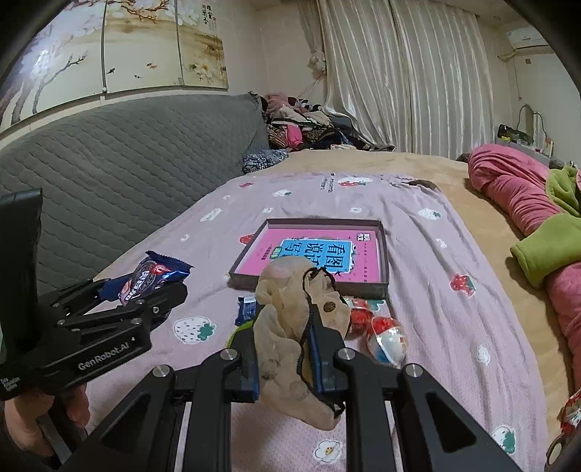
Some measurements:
depth of the spot at (x=299, y=129): 176.0 cm
the small blue wrapper at (x=249, y=309) depth estimate: 35.6 cm
range to the spot at (x=196, y=143): 97.6 cm
the small blue wrapper at (x=249, y=309) → the spot at (x=346, y=291) length: 16.6 cm
the beige drawstring pouch at (x=291, y=327) vs the spot at (x=373, y=373) closest: The spot at (x=373, y=373)
distance between the spot at (x=373, y=373) and the beige drawstring pouch at (x=291, y=327): 4.7 cm
the spot at (x=348, y=387) camera depth: 6.3 cm
